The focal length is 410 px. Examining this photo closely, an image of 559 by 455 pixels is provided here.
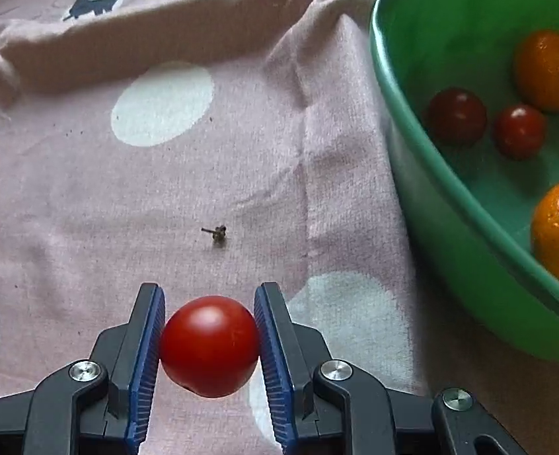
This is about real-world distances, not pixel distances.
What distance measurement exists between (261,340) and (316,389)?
0.026m

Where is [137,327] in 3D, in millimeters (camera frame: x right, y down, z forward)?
(-35, 26, 96)

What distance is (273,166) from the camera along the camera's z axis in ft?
0.636

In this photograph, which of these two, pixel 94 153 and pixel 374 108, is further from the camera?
pixel 94 153

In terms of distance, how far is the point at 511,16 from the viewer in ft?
0.607

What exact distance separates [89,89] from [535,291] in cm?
28.2

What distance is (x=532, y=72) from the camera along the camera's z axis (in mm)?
176

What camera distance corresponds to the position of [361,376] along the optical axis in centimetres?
8.4

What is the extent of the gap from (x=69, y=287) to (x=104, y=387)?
0.128 m

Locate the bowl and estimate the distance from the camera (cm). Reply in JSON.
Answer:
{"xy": [423, 147], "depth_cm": 10.1}

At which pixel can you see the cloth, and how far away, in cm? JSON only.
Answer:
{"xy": [55, 199], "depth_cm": 21.2}

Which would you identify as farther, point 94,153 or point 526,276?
point 94,153

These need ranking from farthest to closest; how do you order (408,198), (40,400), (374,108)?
(374,108)
(408,198)
(40,400)

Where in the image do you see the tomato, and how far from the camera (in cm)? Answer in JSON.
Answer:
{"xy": [209, 346], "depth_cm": 10.2}

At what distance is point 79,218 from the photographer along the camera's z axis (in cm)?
20.3

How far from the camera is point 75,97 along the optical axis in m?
0.251

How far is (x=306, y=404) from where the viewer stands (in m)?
0.080

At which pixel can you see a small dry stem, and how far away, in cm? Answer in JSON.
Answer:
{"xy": [216, 233], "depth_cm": 18.4}

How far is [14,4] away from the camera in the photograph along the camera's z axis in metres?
0.344

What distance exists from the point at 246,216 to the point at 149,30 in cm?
15.5

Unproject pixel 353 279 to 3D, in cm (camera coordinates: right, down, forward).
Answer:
(2.7, 1.9, 14.4)
